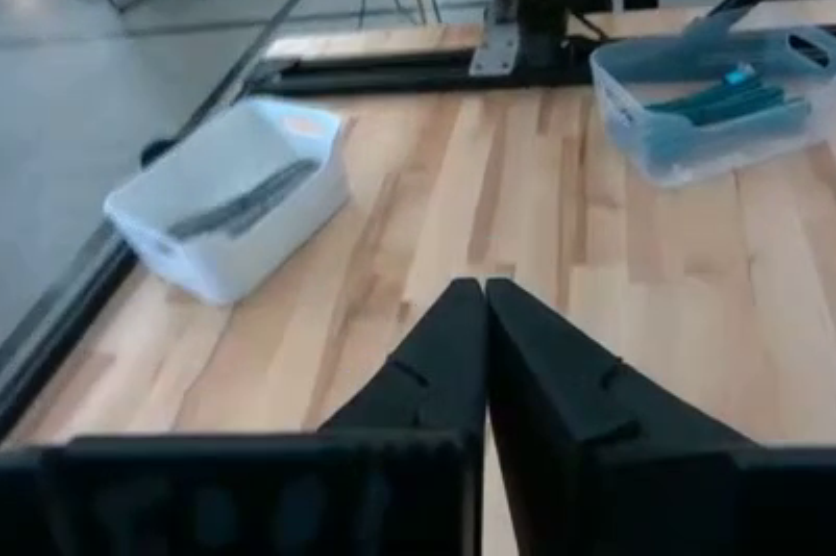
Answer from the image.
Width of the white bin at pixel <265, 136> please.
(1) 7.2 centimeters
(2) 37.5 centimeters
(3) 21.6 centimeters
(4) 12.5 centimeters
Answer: 3
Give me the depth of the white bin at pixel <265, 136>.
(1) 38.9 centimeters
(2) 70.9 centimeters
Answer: 2
